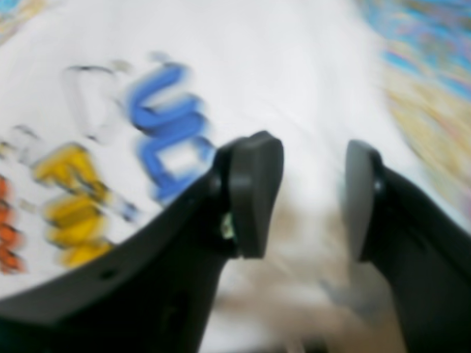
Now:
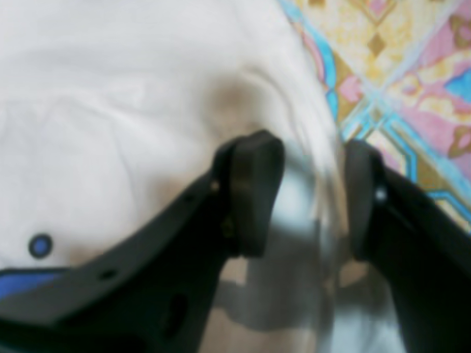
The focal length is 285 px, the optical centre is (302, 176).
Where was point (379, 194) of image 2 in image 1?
on the gripper
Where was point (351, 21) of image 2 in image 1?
out of view
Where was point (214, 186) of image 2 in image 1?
on the gripper
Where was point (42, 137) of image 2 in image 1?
[154, 12]
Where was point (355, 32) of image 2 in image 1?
out of view
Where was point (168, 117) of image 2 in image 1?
out of view
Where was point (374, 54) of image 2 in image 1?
out of view
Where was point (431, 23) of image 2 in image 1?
out of view
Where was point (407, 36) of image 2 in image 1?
out of view
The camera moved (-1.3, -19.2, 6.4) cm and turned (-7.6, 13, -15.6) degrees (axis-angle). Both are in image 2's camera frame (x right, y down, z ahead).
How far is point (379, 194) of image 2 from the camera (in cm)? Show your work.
Same point in image 1: it moves with the camera, so can't triangulate
Depth by eye ≈ 8.3 cm
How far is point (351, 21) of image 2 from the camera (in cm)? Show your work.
Same point in image 1: out of view, so can't triangulate
Depth by eye ≈ 12.9 cm
